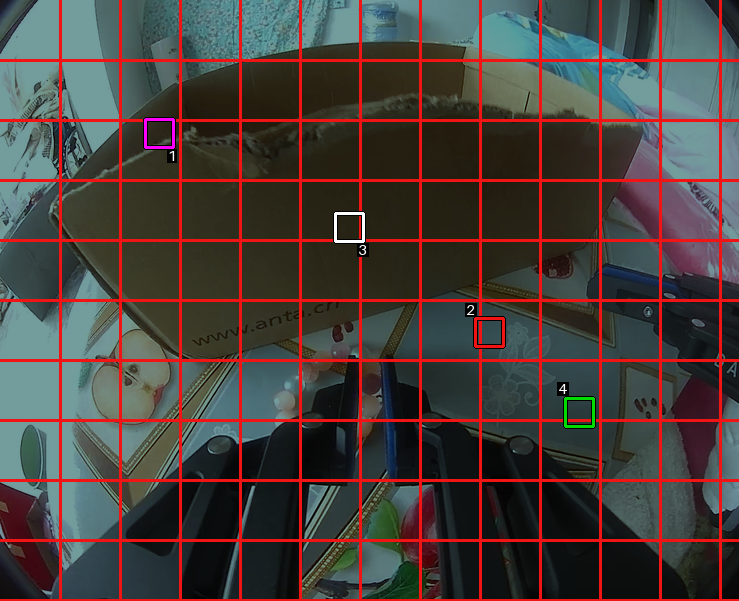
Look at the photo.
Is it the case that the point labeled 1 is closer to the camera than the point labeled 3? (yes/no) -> No.
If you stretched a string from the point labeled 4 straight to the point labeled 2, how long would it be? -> Roughly 72 mm.
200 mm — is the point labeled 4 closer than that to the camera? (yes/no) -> Yes.
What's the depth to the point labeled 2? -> Roughly 154 mm.
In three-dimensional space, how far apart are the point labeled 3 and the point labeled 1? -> Roughly 168 mm.
